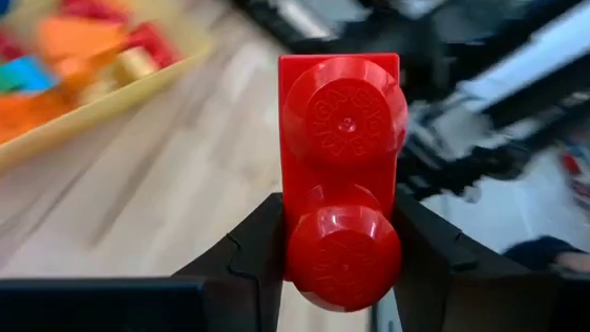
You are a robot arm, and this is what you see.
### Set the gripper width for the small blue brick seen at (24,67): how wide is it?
~2.1 centimeters.

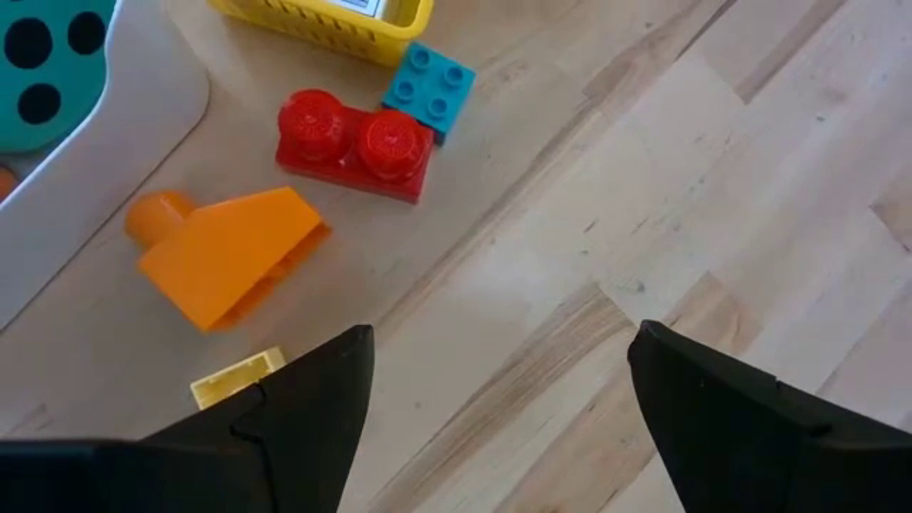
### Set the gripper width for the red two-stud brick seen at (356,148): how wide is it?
~3.2 centimeters.

